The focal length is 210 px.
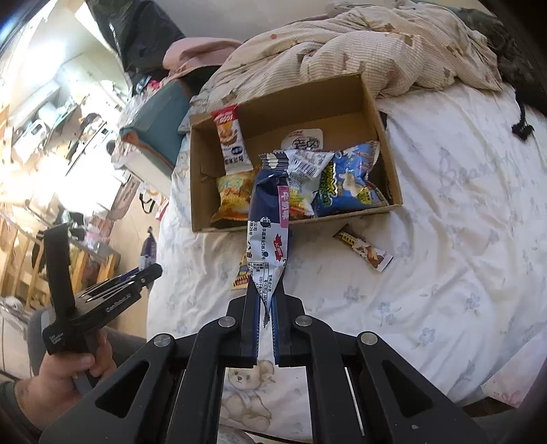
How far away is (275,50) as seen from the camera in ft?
1.620

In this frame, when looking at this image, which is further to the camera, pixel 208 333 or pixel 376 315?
pixel 376 315

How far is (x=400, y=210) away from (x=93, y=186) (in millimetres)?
2917

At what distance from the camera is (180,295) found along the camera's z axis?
1.176 ft

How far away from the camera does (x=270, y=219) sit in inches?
4.09

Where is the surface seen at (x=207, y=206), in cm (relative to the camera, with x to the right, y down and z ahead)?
(-9.3, -3.4, 33.2)

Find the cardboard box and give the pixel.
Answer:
(294, 219)

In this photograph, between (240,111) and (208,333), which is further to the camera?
(240,111)

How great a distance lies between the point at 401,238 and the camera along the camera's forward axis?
23.6cm

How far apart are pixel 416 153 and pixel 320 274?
0.256 meters

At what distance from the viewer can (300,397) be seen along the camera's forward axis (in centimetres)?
19.1

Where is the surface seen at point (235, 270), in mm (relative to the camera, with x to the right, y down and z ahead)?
(-47, 71, 334)

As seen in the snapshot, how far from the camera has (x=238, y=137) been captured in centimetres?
28.9

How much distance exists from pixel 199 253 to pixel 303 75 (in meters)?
0.505

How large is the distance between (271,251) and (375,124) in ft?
0.769

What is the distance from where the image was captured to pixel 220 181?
328mm

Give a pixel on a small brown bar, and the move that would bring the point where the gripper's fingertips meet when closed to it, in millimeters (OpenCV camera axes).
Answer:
(362, 251), offset (125, -5, 121)

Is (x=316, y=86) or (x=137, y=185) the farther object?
(x=137, y=185)

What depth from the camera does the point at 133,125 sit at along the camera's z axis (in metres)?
0.488
